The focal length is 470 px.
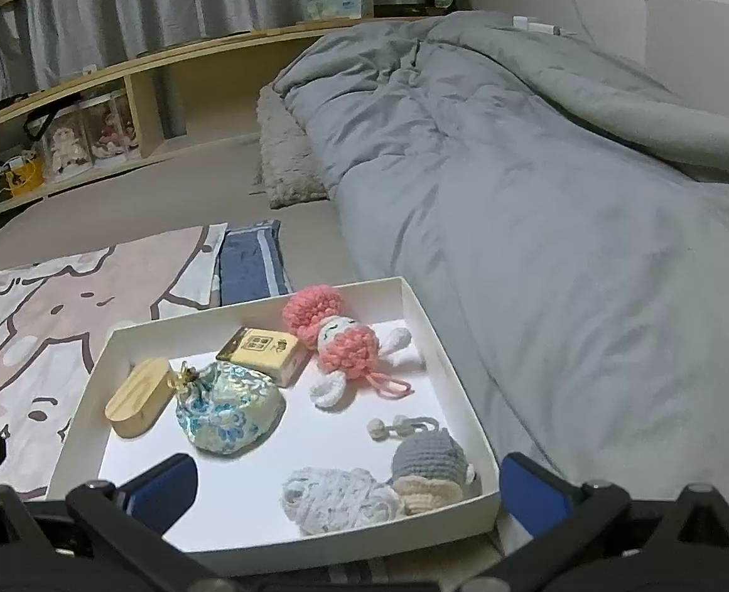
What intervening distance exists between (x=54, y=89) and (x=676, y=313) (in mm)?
1401

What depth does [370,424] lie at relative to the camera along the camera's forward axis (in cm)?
35.9

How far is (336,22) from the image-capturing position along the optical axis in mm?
1087

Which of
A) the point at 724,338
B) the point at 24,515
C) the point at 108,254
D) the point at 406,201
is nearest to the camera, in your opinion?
the point at 24,515

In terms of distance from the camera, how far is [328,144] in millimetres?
739

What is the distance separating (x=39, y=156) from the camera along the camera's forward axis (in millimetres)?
1151

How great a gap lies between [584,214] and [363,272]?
0.281 metres

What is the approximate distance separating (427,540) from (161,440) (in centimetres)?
24.7

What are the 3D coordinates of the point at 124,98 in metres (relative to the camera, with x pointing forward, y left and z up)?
(1.098, 0.656, 0.567)

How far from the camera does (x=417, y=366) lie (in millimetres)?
427

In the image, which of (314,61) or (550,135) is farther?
(314,61)

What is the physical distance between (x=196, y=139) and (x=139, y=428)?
1116 millimetres

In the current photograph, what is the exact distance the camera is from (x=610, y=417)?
0.716 ft

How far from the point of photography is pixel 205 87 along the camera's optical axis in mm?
1315

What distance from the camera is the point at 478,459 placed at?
29.9cm

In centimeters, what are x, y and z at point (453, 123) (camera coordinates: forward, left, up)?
(64.3, -12.9, 25.3)

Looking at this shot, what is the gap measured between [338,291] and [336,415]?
0.443ft

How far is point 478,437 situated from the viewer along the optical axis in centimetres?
29.7

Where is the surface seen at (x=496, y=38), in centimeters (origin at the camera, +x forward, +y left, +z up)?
(73.0, -23.8, 46.9)

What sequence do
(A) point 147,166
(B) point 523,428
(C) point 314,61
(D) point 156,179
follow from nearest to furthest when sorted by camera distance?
(B) point 523,428 < (C) point 314,61 < (D) point 156,179 < (A) point 147,166

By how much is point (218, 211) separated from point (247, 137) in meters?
0.440

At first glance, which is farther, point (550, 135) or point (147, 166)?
point (147, 166)

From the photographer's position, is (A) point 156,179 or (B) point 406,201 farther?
(A) point 156,179
